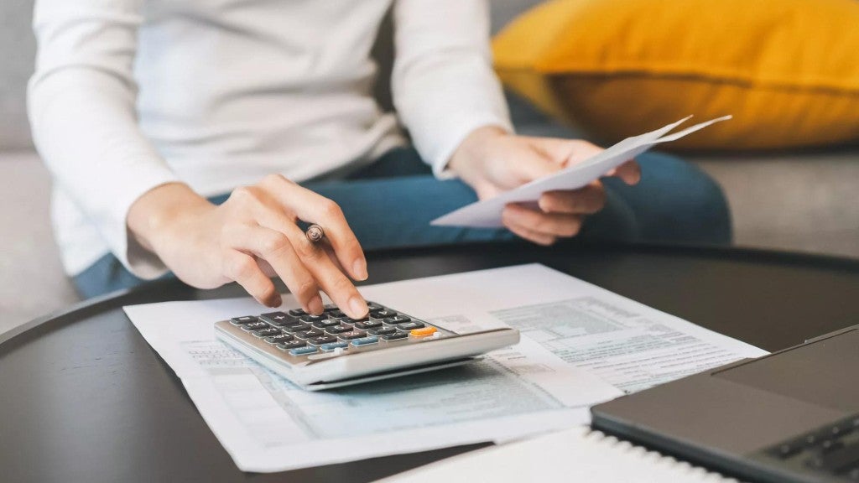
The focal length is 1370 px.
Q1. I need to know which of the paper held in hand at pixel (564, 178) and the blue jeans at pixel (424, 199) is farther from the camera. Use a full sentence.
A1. In terms of distance to the camera, between the paper held in hand at pixel (564, 178) and the blue jeans at pixel (424, 199) the larger belongs to the blue jeans.

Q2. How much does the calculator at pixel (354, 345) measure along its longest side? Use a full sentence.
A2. Lengthwise, the calculator at pixel (354, 345) comes in at around 13.8 centimetres.

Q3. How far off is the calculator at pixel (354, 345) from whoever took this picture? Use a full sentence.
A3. The depth at the calculator at pixel (354, 345) is 62.4 centimetres.

